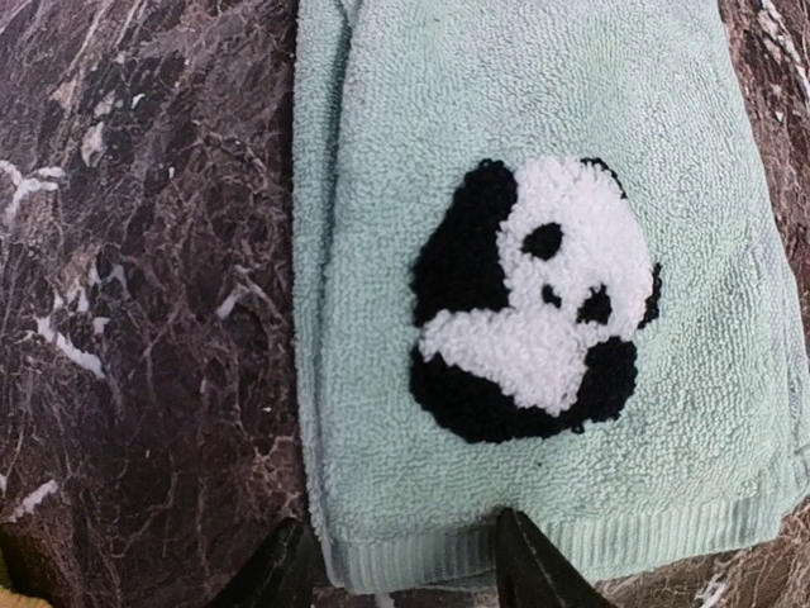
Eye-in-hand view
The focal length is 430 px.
How far must the arm move sideways so the gripper is aligned with the bright green towel @ x=418, y=89?
=> Right 0.3 cm.
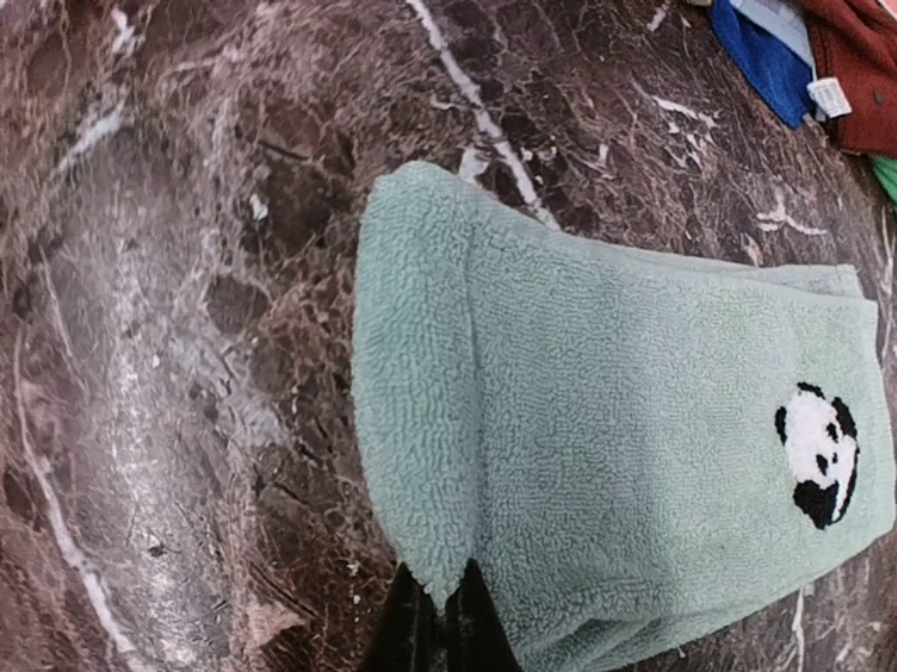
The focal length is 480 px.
How far must the arm move sideways so the gripper is aligned with the fuzzy black-and-white motif?
Options: left 14.1 cm | right 14.1 cm
=> right 14.1 cm
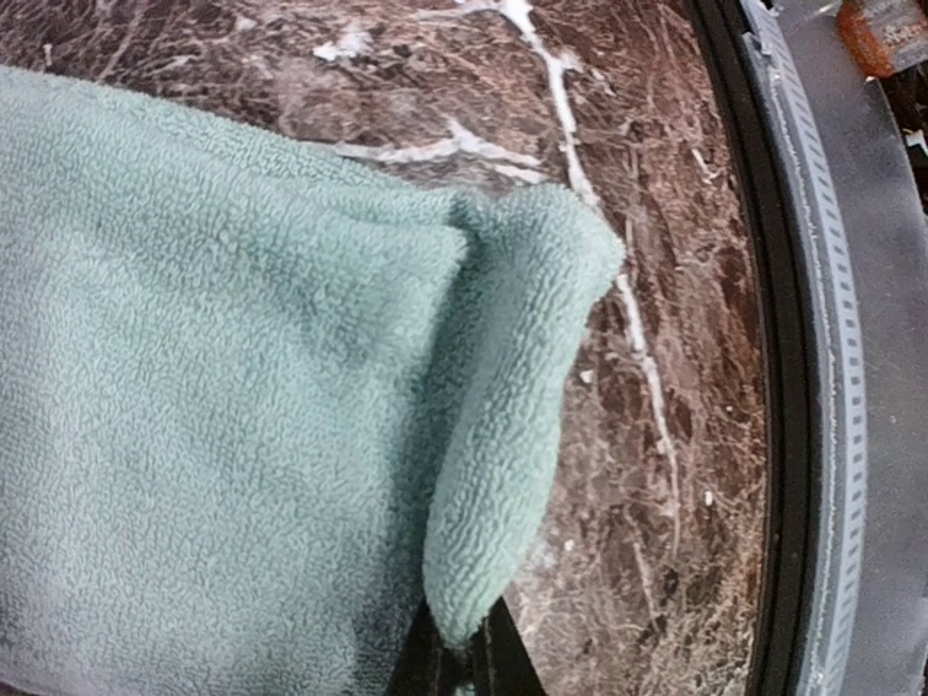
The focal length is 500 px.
How far must the arm move sideways so the gripper is aligned with the pale mint-green towel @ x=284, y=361?
Options: right 3.3 cm | left 3.3 cm
=> left 3.3 cm
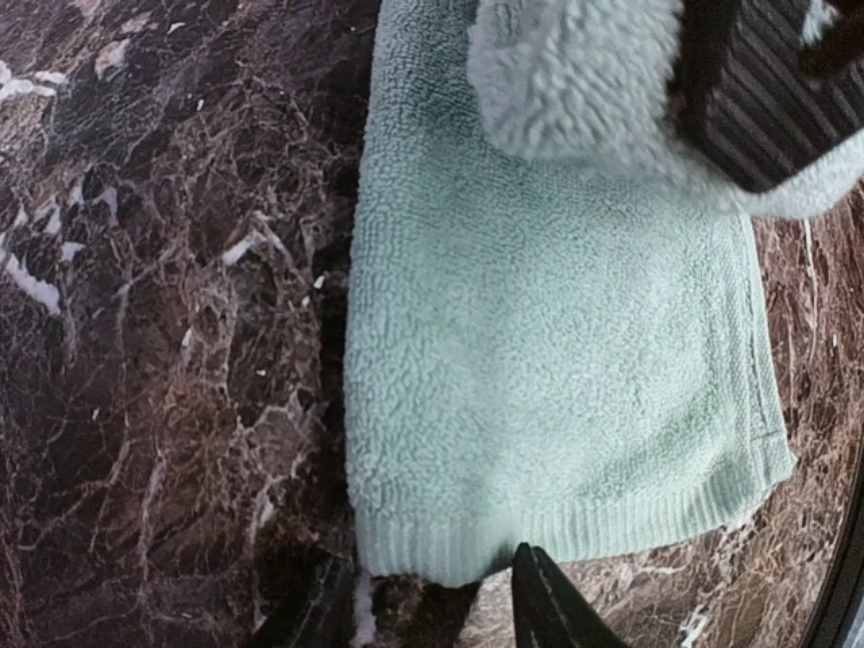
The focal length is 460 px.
How far must the arm move sideways so the gripper is aligned with the bright green towel @ x=562, y=390?
Options: right 3.1 cm | left 3.1 cm
=> right 3.1 cm
